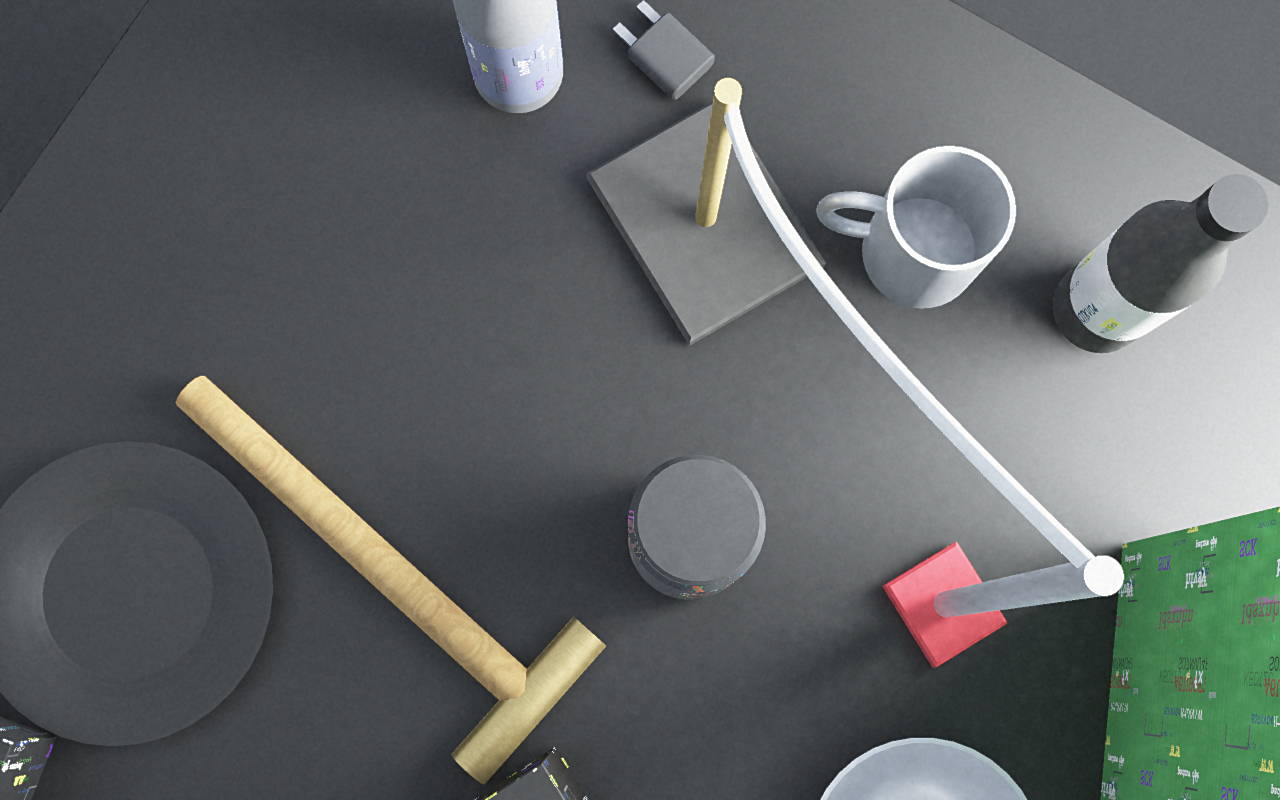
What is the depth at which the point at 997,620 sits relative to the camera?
951 millimetres

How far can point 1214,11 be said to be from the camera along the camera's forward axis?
5.670 feet

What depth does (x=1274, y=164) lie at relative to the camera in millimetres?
1699

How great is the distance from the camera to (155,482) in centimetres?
96.5

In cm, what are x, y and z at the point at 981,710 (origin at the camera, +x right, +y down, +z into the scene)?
(21.0, 19.1, 95.7)

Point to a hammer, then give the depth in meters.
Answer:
[406, 588], 0.941 meters

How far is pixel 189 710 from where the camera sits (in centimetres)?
93.8

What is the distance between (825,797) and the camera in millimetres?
900

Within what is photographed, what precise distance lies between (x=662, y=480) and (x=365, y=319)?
256 millimetres

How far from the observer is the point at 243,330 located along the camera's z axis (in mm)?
993

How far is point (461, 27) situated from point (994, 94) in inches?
14.00

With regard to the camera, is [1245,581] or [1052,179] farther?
[1052,179]

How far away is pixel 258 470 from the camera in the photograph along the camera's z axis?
0.955 meters

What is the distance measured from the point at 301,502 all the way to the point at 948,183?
1.465 feet

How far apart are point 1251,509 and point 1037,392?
152 mm

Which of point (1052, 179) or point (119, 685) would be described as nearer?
point (119, 685)

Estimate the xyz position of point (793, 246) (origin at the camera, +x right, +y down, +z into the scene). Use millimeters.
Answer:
(80, -80, 813)

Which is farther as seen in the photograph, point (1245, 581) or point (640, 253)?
point (640, 253)

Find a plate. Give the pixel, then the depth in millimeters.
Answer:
(128, 593), 961 millimeters
